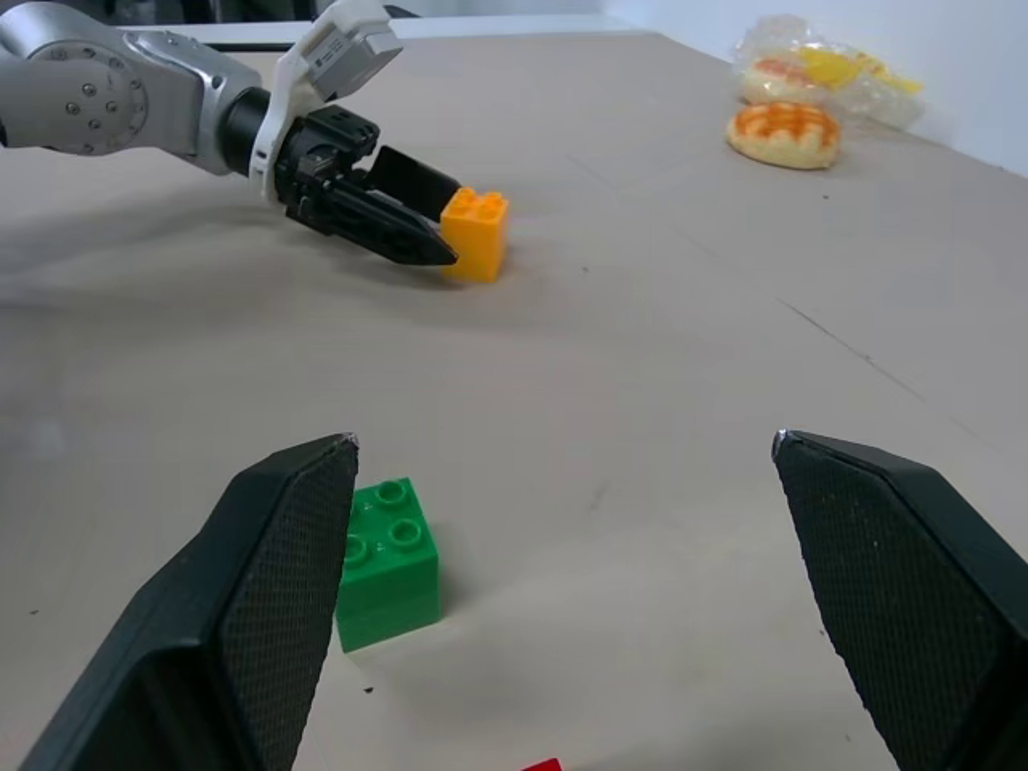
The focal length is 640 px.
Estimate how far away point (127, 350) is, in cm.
28.0
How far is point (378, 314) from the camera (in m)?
0.315
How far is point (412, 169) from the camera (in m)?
0.360
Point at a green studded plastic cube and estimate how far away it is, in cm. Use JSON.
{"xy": [387, 601], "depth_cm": 17.8}
